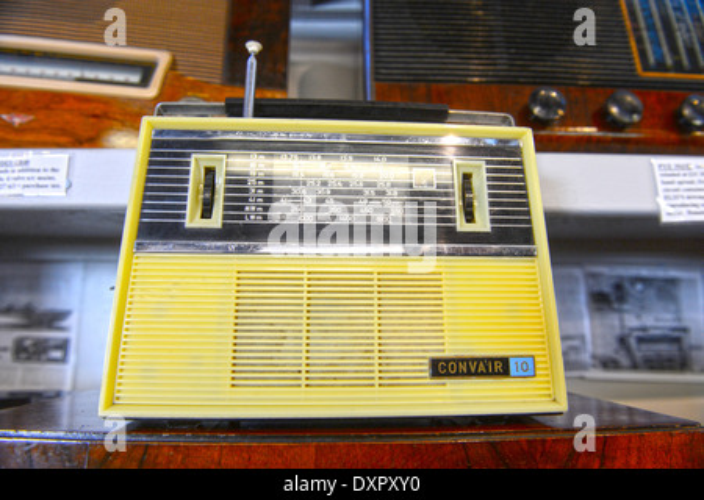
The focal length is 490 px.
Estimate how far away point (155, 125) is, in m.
0.329
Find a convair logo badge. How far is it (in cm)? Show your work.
Location: (482, 366)
Opposite edges: (431, 367), (534, 366)
Apparent span = √((534 - 431)² + (367 - 366)²) = 103 px
Actual span ≈ 6.3 cm
Distance from the camera = focal length · actual span / apparent span = 490 · 6.3 / 103 = 30.0 cm
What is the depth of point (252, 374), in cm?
28.7
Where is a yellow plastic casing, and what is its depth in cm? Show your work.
Location: (327, 317)
Opposite edges: (111, 324), (556, 314)
Apparent span = √((556 - 111)² + (324 - 314)²) = 445 px
Actual span ≈ 27.0 cm
Distance from the camera = focal length · actual span / apparent span = 490 · 27.0 / 445 = 29.7 cm
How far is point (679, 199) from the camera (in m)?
0.407
